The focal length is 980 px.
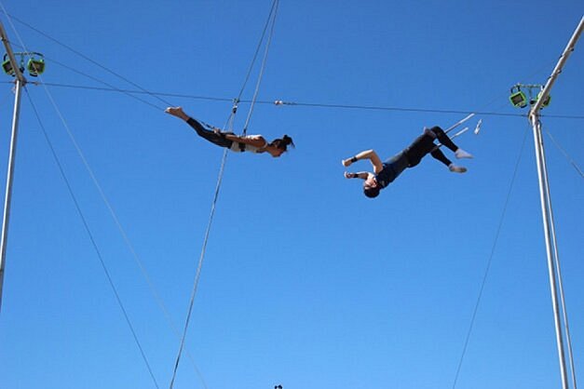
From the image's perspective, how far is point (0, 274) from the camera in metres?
13.6

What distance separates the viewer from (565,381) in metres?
14.6

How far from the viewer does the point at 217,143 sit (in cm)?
1291

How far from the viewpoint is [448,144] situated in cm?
1320

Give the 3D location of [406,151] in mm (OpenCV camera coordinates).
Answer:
(1539, -582, 13227)

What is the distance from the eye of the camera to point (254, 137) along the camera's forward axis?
1296cm

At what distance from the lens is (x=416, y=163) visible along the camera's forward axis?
1332 centimetres

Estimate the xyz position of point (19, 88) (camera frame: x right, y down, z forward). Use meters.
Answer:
(-4.09, -1.58, 14.76)

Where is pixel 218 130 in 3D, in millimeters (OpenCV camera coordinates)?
(-958, -831, 12820)

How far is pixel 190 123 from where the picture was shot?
1269cm

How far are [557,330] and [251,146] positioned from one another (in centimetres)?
562

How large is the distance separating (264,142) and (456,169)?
2.55 m

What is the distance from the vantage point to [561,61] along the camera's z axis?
1466 cm

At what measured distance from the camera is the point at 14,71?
48.3ft

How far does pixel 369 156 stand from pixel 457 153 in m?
1.29
